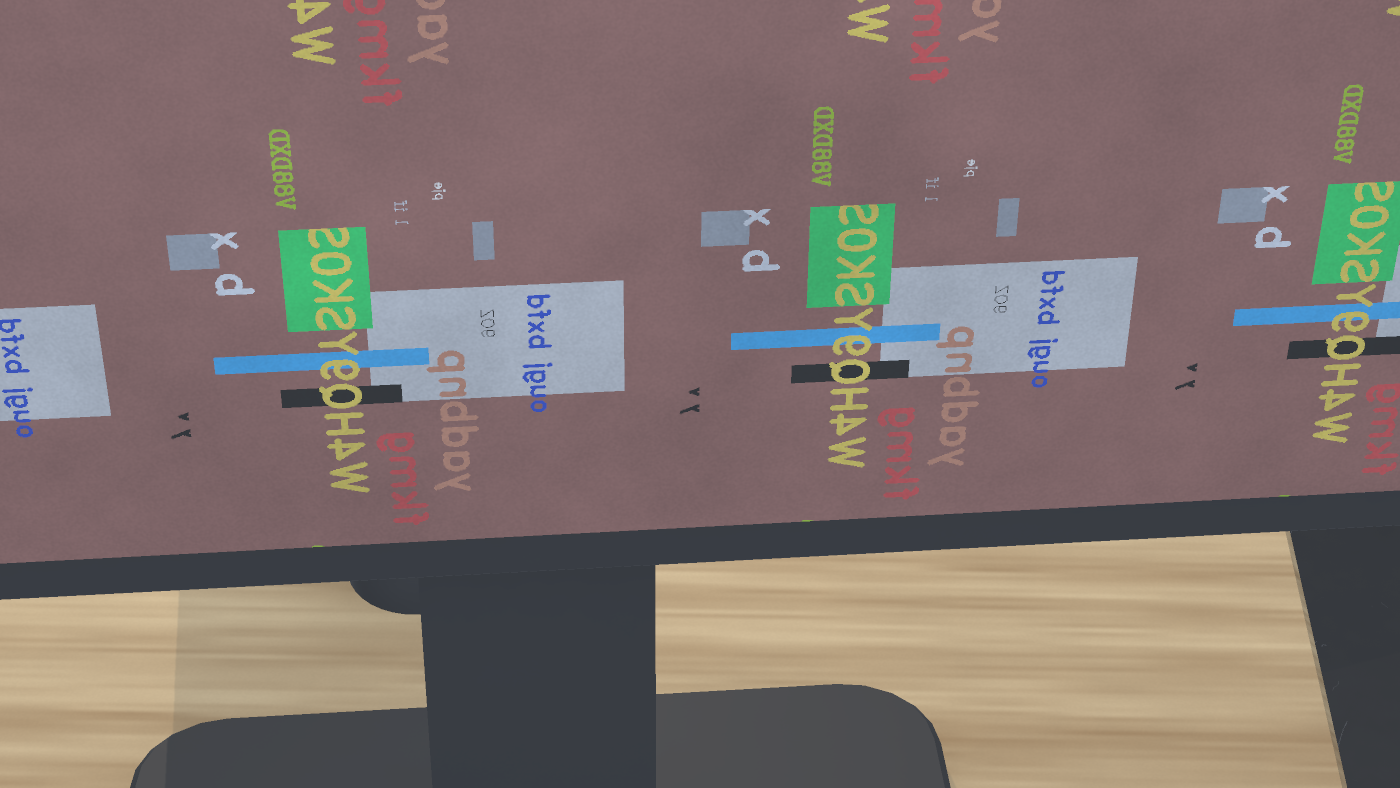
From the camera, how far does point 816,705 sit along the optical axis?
81.0 cm

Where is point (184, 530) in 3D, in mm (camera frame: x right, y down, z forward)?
(-114, 30, 648)

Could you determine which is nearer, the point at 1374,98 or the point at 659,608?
the point at 1374,98

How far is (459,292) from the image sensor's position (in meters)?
0.615

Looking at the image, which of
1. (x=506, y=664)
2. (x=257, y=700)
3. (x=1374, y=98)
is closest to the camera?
(x=1374, y=98)

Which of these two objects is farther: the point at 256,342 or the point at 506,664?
the point at 506,664

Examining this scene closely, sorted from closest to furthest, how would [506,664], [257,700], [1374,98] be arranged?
[1374,98] → [506,664] → [257,700]

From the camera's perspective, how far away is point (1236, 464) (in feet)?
2.180

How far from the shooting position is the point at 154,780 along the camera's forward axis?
785mm

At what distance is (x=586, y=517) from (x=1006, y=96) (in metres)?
0.138

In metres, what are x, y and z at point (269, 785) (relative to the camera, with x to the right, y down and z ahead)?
(-0.115, 0.105, 0.784)

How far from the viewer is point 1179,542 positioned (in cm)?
88.1

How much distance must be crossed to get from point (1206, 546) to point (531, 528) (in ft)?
0.962

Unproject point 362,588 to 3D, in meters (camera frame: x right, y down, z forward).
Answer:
(-0.099, 0.057, 0.855)

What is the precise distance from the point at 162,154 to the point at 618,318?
0.102 metres

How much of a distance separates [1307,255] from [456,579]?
8.12 inches

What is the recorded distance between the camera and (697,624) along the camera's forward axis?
33.49 inches

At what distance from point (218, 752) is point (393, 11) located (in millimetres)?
289

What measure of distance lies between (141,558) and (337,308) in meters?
0.082

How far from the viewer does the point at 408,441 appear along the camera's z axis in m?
0.639

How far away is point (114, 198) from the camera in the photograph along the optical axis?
59.3 cm

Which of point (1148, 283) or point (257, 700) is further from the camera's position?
point (257, 700)

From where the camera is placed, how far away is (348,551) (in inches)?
25.87
